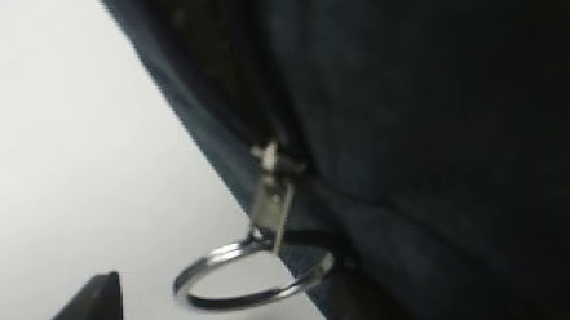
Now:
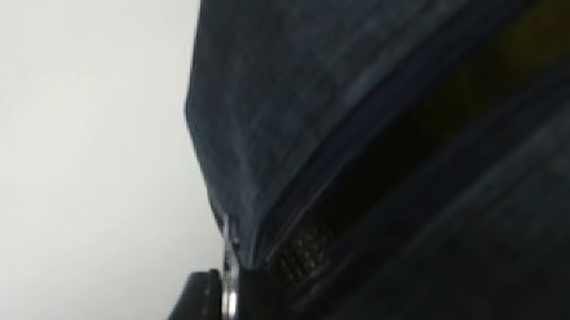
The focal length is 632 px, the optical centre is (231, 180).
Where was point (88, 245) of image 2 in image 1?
[49, 195]
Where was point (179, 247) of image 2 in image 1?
[167, 200]
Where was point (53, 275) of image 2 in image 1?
[0, 231]
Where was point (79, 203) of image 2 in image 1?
[45, 141]
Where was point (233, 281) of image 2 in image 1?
on the gripper
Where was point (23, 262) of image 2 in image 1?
out of view
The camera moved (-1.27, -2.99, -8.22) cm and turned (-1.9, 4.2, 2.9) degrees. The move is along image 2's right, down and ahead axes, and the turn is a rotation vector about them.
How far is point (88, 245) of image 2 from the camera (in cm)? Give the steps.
Same point in image 1: (49, 195)
Lens distortion: small
With the camera's turn undone = (49, 195) rotated by (1.9, -4.2, -2.9) degrees = (-2, 185)
Disparity in x = -2 - 88 = -90 px
Pixels from centre = -2 - 231 = -233 px
Depth = (focal length · move right - pixels from centre · move ahead) / disparity = (632 · (-1.27) - (-233) · (-8.22)) / (-90) = (-802.64 - 1915.26) / (-90) = -2717.9 / (-90) = 30.2 cm
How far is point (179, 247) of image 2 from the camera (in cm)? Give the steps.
Same point in image 1: (167, 200)
Lens distortion: small
With the camera's turn undone = (167, 200) rotated by (1.9, -4.2, -2.9) degrees = (120, 184)
Disparity in y = 184 - 247 = -63 px
Pixels from centre = 184 - 180 = 4 px
Depth = (focal length · move down - pixels from centre · move ahead) / disparity = (632 · (-2.99) - 4 · (-8.22)) / (-63) = (-1889.68 - (-32.88)) / (-63) = -1856.8 / (-63) = 29.5 cm
